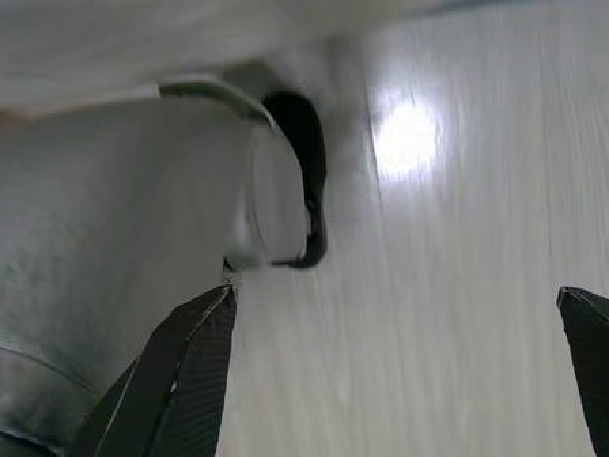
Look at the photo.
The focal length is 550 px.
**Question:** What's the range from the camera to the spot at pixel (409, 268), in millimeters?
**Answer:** ~593mm.

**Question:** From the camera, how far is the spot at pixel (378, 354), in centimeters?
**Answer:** ~61.8cm.

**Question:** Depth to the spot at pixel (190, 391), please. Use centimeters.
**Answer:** ~8.4cm.

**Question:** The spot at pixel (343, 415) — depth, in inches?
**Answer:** ~25.2in.

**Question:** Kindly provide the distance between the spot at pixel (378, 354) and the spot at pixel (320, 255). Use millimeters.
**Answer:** ~132mm.

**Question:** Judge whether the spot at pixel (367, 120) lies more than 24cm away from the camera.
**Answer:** Yes.

